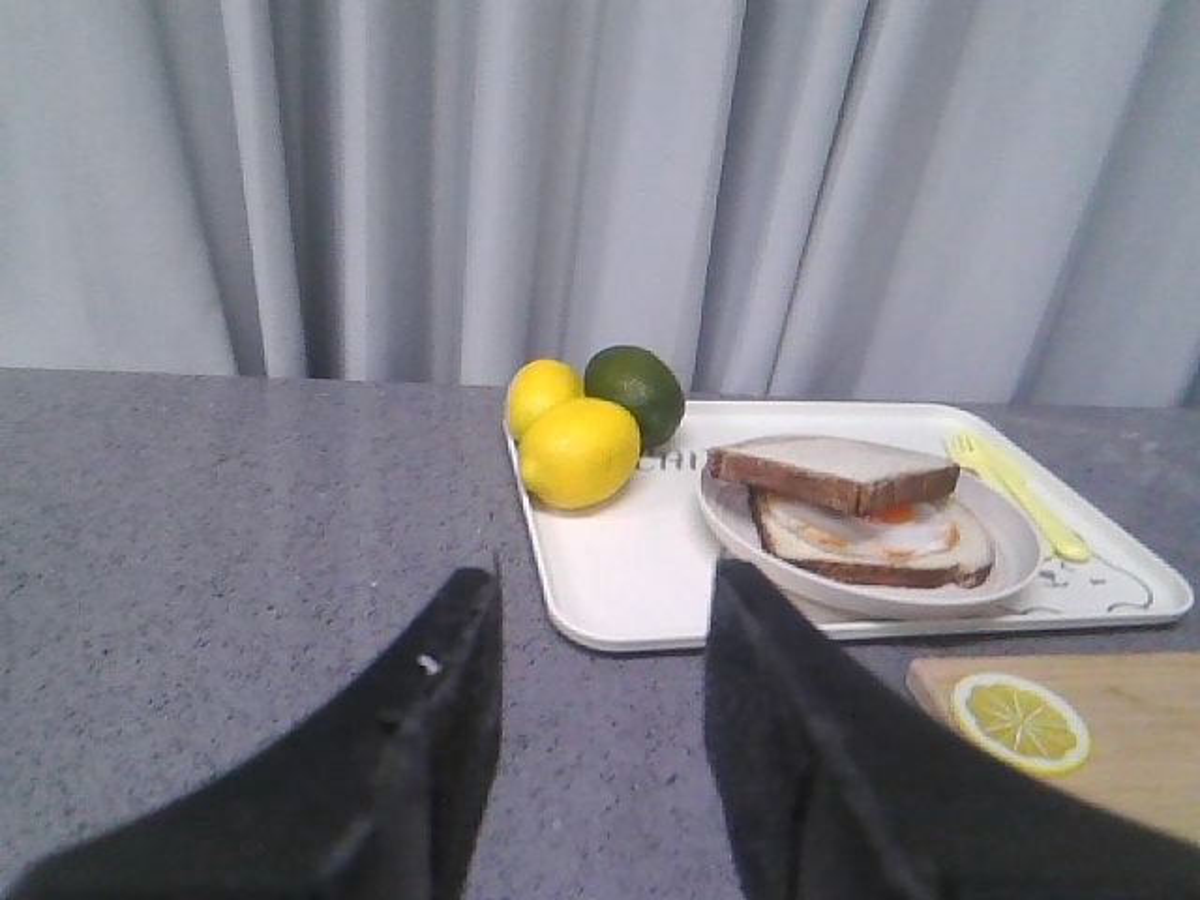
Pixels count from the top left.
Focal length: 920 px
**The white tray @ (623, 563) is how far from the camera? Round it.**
about 52 centimetres

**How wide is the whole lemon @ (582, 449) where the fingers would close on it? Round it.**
about 7 centimetres

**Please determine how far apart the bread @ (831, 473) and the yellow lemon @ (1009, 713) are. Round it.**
about 15 centimetres

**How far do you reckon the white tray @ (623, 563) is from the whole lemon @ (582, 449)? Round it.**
about 7 centimetres

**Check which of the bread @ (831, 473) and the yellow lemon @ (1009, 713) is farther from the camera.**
the bread

